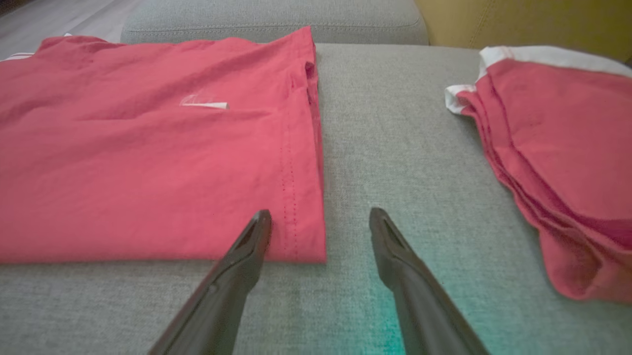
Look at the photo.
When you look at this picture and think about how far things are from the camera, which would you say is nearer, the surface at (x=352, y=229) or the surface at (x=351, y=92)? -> The surface at (x=352, y=229).
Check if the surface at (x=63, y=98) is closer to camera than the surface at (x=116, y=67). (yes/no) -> Yes.
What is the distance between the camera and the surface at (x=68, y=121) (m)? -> About 0.147 meters.
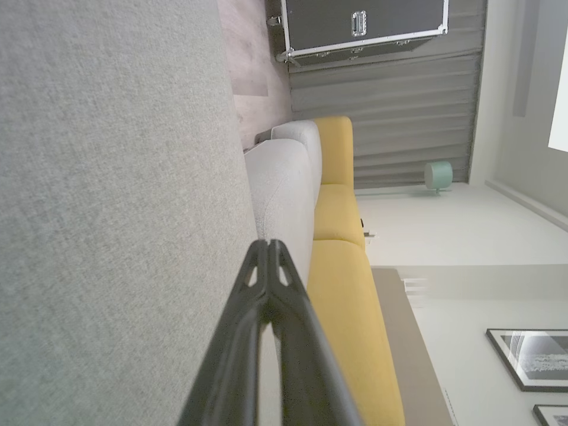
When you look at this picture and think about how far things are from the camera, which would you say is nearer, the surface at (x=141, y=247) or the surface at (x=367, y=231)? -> The surface at (x=141, y=247).
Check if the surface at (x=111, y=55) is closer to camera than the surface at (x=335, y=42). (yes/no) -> Yes.
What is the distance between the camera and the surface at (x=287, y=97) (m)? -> About 3.066 meters.
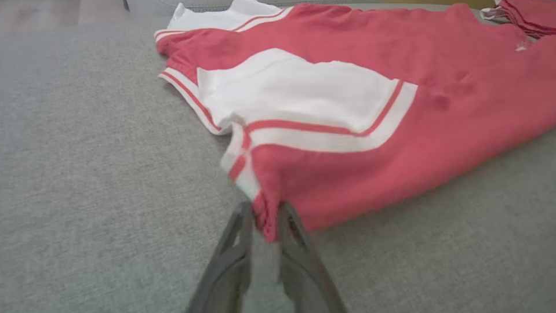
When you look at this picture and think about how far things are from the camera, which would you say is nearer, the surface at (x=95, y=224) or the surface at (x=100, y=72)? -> The surface at (x=95, y=224).
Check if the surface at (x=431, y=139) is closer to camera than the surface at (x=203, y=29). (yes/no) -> Yes.
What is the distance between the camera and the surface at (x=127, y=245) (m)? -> About 0.117 meters.
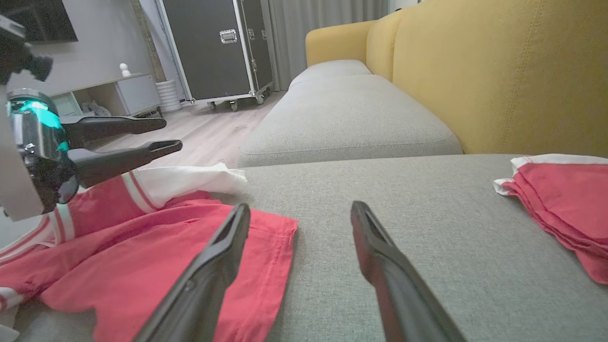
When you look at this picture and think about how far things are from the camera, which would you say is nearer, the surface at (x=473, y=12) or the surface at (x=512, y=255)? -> The surface at (x=512, y=255).
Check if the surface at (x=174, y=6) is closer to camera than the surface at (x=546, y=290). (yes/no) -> No.
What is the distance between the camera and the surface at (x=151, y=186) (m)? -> About 0.260 meters.
